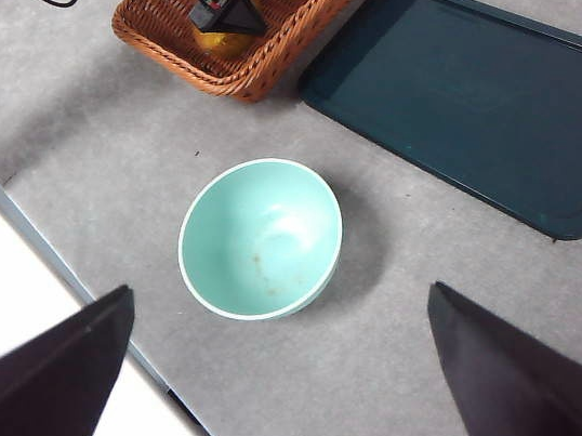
Left of the end effector or right of it, where's the teal bowl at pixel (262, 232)?
A. right
B. left
Answer: B
how much to nudge the hand left or right for the black tray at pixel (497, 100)
A. 17.2 cm left
B. 17.2 cm right
Answer: B
Compute the distance along the gripper's forward axis from the finger tips to the teal bowl.
A. 38.1 cm
B. 57.1 cm
C. 25.4 cm
D. 85.7 cm
Answer: C
